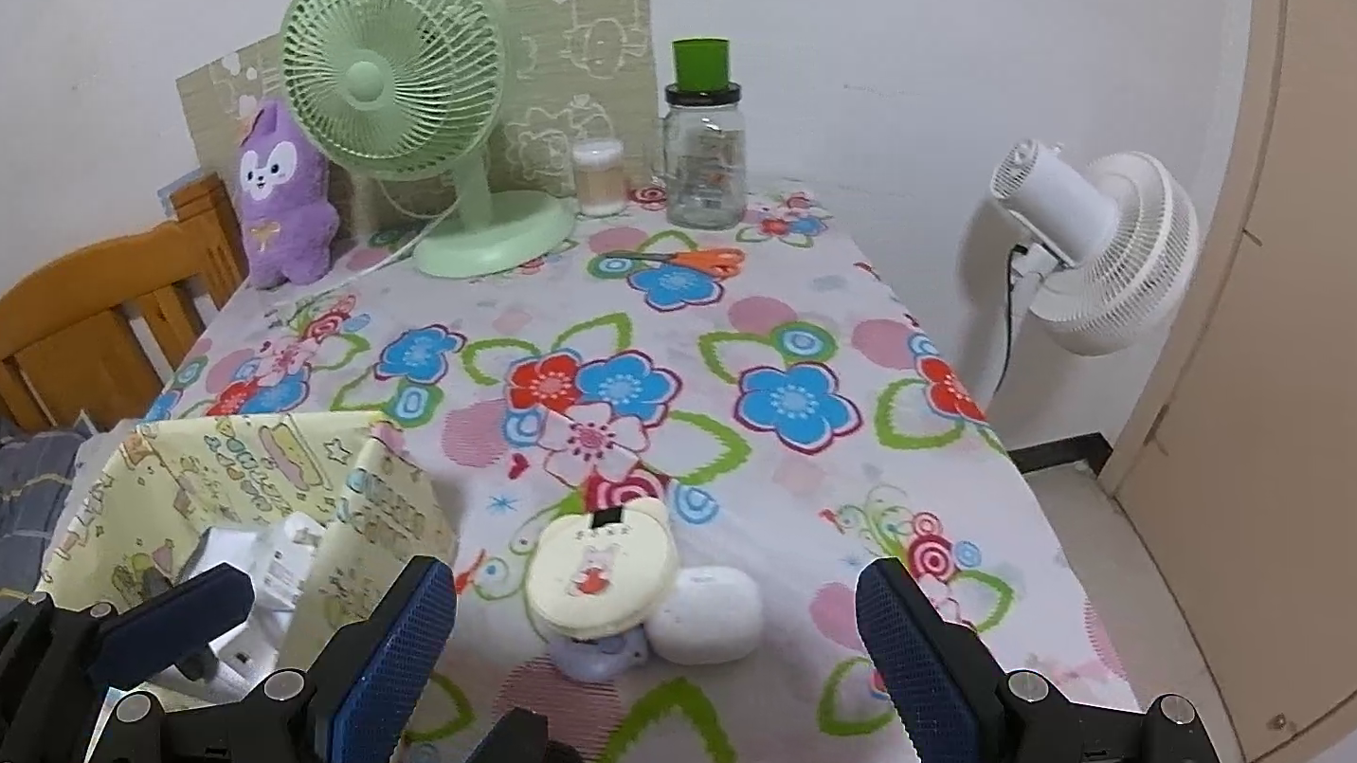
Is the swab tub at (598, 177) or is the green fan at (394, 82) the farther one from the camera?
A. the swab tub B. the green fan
A
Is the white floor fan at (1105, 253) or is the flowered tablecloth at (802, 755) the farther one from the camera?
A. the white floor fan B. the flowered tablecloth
A
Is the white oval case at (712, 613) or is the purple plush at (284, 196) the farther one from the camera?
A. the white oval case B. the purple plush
B
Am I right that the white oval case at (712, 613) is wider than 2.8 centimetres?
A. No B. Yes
B
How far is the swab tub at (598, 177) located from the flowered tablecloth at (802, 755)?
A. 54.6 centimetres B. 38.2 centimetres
A
